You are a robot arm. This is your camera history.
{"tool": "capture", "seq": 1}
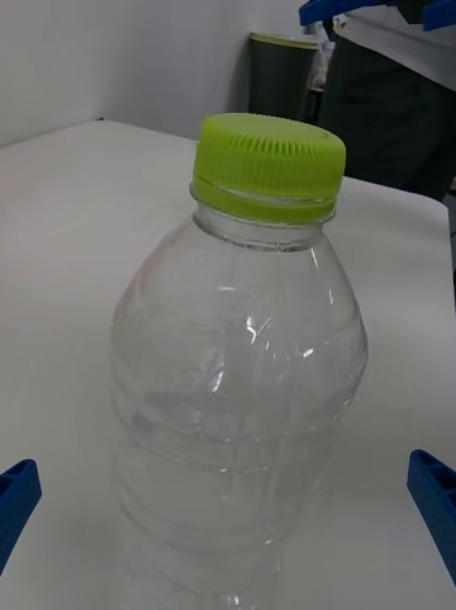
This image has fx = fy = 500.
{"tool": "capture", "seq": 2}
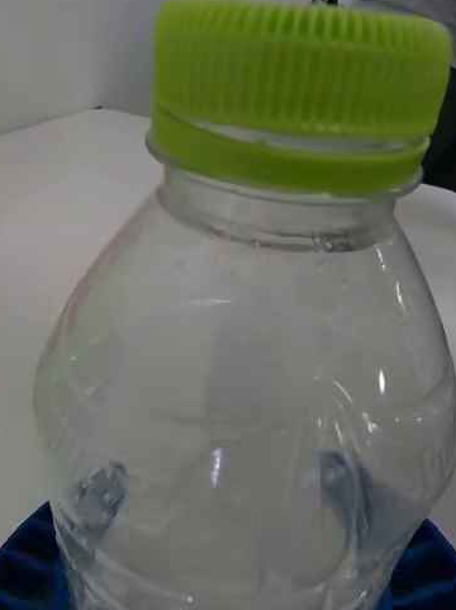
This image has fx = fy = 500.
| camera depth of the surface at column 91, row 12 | 75.2 cm |
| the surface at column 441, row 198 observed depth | 67.5 cm |
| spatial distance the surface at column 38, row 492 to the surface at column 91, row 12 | 74.9 cm |
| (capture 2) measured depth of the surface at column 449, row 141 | 90.0 cm |
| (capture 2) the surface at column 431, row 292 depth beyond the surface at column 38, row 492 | 22.0 cm |
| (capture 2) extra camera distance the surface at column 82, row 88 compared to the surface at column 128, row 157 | 14.5 cm |
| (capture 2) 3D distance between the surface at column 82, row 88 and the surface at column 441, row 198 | 55.7 cm |
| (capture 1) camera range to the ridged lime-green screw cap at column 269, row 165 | 9.5 cm |
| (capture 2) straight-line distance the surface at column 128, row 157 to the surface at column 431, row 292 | 40.3 cm |
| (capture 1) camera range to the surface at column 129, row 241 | 50.1 cm |
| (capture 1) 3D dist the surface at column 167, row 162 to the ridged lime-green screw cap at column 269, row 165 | 66.0 cm |
